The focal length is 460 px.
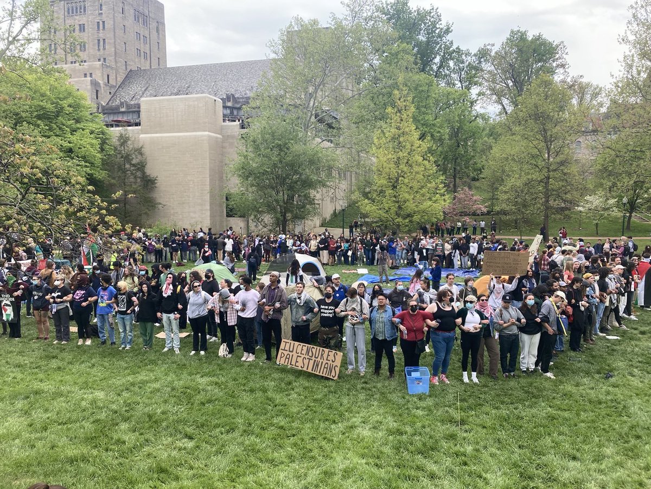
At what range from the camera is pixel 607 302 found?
12.2m

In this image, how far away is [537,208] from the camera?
107ft

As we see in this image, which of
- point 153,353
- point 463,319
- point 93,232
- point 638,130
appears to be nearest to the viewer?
point 93,232

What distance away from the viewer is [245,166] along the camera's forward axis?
29.9 metres

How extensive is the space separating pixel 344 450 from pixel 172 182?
36580 millimetres

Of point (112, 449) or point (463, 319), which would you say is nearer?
point (112, 449)

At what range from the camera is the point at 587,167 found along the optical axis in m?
41.8

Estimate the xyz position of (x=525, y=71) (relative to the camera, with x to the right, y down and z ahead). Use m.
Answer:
(23.34, -20.11, 53.78)

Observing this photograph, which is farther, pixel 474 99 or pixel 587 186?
pixel 474 99

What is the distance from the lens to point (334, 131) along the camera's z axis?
3528 centimetres

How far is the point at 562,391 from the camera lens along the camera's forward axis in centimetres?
859

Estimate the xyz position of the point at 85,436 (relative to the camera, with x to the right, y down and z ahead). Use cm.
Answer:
(-363, 290, 696)

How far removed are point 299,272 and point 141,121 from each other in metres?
32.1

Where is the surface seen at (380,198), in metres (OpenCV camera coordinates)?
(3.58, -3.02, 29.98)

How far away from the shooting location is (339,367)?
9352 millimetres

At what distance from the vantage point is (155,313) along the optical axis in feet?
35.8

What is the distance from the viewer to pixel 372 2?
3406cm

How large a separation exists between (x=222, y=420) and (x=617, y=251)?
60.8ft

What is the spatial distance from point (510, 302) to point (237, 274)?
1409 centimetres

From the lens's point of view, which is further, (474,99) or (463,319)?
(474,99)

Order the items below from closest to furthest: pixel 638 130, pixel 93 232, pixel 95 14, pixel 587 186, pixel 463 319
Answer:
pixel 93 232 < pixel 463 319 < pixel 638 130 < pixel 587 186 < pixel 95 14

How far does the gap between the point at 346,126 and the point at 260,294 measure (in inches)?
1057

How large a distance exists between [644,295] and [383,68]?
2785cm
